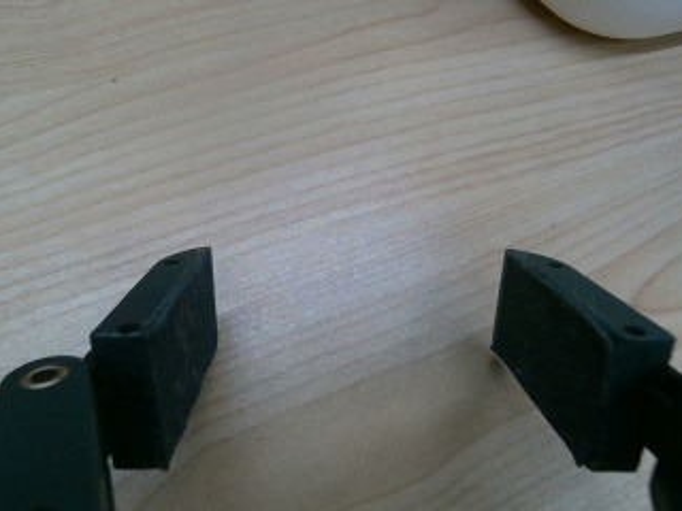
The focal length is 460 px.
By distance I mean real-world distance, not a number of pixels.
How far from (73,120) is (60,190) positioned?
2.7cm

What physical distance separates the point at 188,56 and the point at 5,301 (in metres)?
0.097

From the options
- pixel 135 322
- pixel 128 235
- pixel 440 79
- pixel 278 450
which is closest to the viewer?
pixel 135 322

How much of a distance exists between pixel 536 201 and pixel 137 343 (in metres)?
0.114

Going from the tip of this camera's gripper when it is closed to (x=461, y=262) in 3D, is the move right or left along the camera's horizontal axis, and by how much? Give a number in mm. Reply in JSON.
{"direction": "right", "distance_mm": 29}

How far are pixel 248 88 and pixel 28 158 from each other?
0.068 meters

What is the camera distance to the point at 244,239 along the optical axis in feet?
0.390

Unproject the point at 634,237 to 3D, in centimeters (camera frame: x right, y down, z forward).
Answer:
(8.0, -0.5, 13.2)

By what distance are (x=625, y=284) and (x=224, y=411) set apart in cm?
10.5

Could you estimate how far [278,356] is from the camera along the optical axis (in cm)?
10.4

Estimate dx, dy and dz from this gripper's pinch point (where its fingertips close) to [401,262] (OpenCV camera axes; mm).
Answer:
(13, -6, 6)

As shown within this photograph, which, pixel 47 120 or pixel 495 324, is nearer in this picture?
pixel 495 324

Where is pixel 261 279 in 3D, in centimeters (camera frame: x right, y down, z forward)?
(-2.0, 0.6, 11.4)

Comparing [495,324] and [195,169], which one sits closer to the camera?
[495,324]

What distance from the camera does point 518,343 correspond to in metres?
0.086

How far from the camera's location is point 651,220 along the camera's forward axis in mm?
136

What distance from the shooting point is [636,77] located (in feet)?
0.554

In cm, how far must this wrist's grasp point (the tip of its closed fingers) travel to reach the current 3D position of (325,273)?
0.8

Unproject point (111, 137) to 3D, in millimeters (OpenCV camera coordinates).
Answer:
(-68, -35, 132)

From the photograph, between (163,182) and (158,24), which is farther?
(158,24)

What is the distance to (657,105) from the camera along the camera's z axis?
6.39 inches

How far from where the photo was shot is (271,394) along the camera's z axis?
100 millimetres

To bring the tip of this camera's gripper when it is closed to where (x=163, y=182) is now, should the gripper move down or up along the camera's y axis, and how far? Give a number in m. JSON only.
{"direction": "up", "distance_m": 0.028}

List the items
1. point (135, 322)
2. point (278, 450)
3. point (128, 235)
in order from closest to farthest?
1. point (135, 322)
2. point (278, 450)
3. point (128, 235)

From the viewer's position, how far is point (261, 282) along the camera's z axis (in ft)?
0.372

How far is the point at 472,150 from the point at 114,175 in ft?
0.344

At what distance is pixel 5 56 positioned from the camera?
14.5 centimetres
